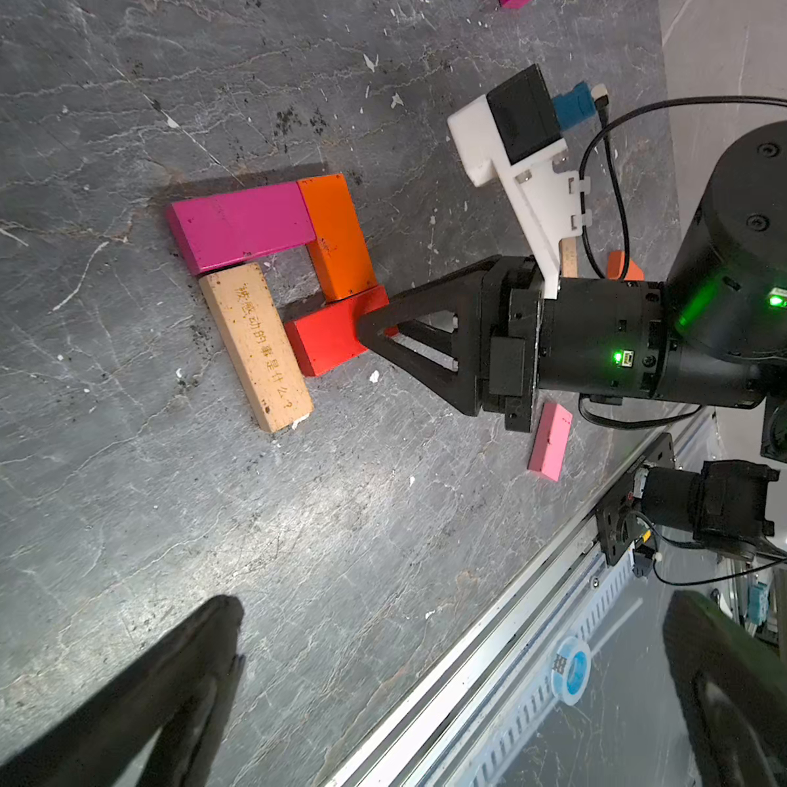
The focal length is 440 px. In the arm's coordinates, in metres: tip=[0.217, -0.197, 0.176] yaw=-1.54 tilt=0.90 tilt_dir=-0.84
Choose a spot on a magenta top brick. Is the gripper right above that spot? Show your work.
Magenta top brick: pixel (231, 227)
Going straight down, the gripper lands at: (220, 504)
Offset right in the image ≈ -0.004 m
Offset up in the image ≈ 0.121 m
Image right, in the arm's axes = (cos(yaw), sin(yaw)) = (cos(-1.54), sin(-1.54)) = (0.031, -1.000)
Image up, in the arm's axes = (-sin(yaw), cos(yaw)) = (1.000, 0.031)
Move = offset right × image right + offset up × image up = -0.004 × (0.031, -1.000) + 0.121 × (1.000, 0.031) = (0.121, 0.008) m
Target = tip + move = (0.217, -0.197) + (0.121, 0.008) = (0.338, -0.189) m
Distance to move = √(0.121² + 0.008²) = 0.121 m
Lined up (within 0.02 m)? 0.121 ≥ 0.02, so no
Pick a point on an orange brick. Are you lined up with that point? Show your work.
Orange brick: pixel (336, 252)
Going straight down, the gripper lands at: (220, 504)
Offset right in the image ≈ 0.049 m
Offset up in the image ≈ 0.123 m
Image right, in the arm's axes = (cos(yaw), sin(yaw)) = (cos(-1.54), sin(-1.54)) = (0.031, -1.000)
Image up, in the arm's axes = (-sin(yaw), cos(yaw)) = (1.000, 0.031)
Move = offset right × image right + offset up × image up = 0.049 × (0.031, -1.000) + 0.123 × (1.000, 0.031) = (0.125, -0.045) m
Target = tip + move = (0.217, -0.197) + (0.125, -0.045) = (0.342, -0.242) m
Distance to move = √(0.125² + (-0.045)²) = 0.133 m
Lined up (within 0.02 m)? 0.133 ≥ 0.02, so no
